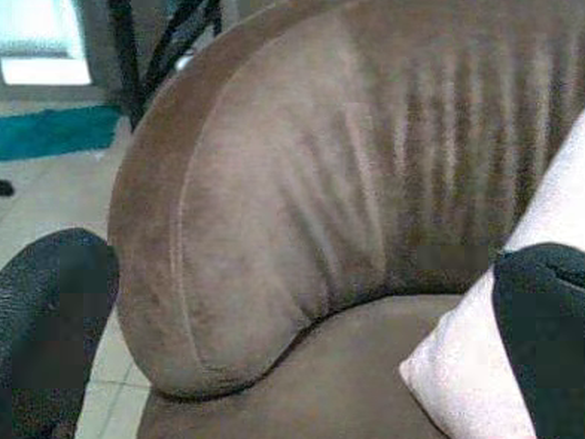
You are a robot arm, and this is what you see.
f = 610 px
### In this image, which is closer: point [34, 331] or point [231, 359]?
point [34, 331]

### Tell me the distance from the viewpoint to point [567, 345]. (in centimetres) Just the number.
8.2

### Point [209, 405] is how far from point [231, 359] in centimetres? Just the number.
6.0

